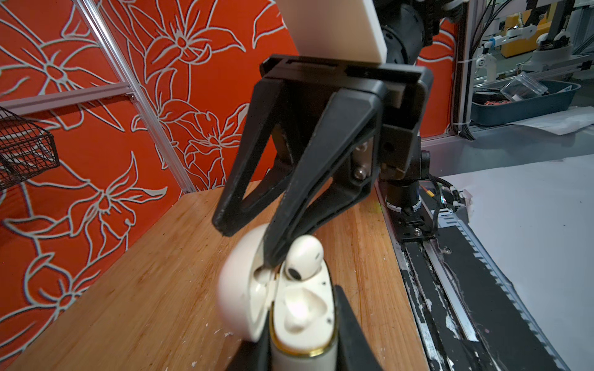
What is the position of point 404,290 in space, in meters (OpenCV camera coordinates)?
(0.151, 0.154, 0.306)

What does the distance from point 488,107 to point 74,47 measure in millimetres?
1204

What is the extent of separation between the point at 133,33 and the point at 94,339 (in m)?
0.763

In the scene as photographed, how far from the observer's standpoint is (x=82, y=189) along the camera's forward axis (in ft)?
1.819

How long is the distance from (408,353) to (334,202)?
246mm

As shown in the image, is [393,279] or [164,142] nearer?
[393,279]

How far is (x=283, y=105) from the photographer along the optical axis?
4.57 inches

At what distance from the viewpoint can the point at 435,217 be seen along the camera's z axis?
35.0 cm

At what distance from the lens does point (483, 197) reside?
1.359 ft

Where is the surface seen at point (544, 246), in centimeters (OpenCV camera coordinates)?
(35.7, 9.4, 30.6)

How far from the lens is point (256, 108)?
0.368 ft

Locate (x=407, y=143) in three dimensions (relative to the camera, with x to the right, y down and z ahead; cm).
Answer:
(5.4, -1.7, 10.6)

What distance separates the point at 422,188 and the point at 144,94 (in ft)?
3.015

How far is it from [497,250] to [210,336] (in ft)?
1.514

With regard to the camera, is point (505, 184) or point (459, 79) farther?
point (459, 79)

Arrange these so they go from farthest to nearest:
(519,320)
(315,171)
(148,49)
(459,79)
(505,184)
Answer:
(148,49), (459,79), (505,184), (519,320), (315,171)

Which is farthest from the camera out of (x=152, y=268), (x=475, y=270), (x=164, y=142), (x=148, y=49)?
(x=164, y=142)

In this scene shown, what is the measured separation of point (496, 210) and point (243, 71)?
717mm

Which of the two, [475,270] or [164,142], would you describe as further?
[164,142]

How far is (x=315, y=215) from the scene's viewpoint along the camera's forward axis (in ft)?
0.358

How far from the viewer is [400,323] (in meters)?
0.273

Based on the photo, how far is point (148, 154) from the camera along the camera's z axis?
2.474 feet

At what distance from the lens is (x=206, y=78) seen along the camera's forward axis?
0.686m
